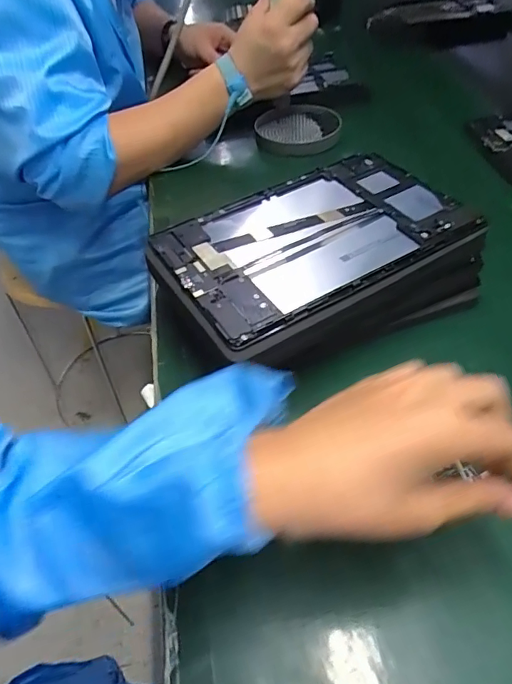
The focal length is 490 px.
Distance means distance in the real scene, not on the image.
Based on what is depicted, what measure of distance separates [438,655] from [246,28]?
0.651 m

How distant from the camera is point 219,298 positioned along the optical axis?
1.183 ft

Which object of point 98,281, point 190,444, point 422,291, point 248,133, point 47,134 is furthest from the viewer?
point 98,281

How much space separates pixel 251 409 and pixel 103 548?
10.3 cm

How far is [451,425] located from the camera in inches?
8.79

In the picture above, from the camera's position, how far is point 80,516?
24.6 cm

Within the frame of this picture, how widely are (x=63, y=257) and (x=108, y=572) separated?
637 millimetres

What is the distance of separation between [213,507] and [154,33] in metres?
0.975

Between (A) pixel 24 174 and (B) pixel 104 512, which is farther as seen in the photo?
(A) pixel 24 174

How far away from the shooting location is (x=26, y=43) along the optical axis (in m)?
0.537

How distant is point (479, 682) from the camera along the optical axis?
248 millimetres

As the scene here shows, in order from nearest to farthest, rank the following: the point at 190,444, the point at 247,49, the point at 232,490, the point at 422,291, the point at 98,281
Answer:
the point at 232,490, the point at 190,444, the point at 422,291, the point at 247,49, the point at 98,281

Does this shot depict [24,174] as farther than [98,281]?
No

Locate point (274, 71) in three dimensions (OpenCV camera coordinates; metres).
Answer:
(0.022, -0.328, 0.601)

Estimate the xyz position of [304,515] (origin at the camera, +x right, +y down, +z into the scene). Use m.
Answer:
(0.022, 0.078, 0.222)

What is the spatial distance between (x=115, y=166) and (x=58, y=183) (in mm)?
73

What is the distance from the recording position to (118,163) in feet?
1.919

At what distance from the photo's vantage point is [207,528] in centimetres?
22.6

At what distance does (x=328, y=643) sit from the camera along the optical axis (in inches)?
10.57

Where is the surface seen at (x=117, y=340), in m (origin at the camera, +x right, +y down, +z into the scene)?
(-0.406, -0.003, 1.446)

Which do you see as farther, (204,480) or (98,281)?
(98,281)

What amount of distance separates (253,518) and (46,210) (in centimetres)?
64.0

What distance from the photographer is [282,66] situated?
23.39 inches
